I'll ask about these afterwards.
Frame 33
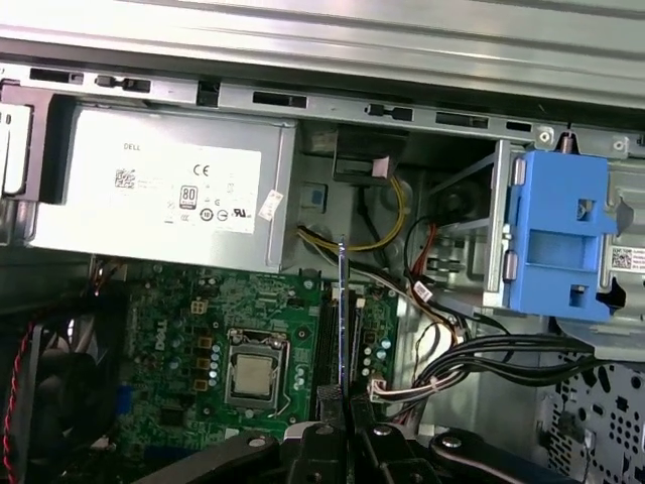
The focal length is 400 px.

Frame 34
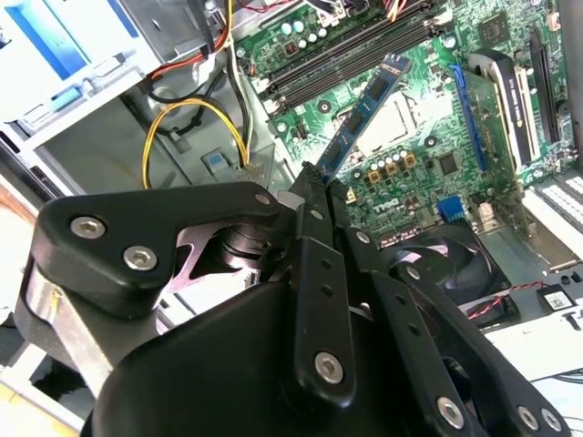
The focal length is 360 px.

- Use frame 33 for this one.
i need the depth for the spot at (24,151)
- Seen from the camera, the spot at (24,151) lies at a depth of 19.4 cm.
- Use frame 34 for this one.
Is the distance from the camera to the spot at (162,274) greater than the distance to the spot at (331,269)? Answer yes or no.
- no
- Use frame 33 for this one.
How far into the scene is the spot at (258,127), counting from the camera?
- The depth of the spot at (258,127) is 20.7 cm.
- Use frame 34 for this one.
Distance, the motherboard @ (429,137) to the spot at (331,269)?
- The segment joining the motherboard @ (429,137) and the spot at (331,269) has a length of 28.2 cm.
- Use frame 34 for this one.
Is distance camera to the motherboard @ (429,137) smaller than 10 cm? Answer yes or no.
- no
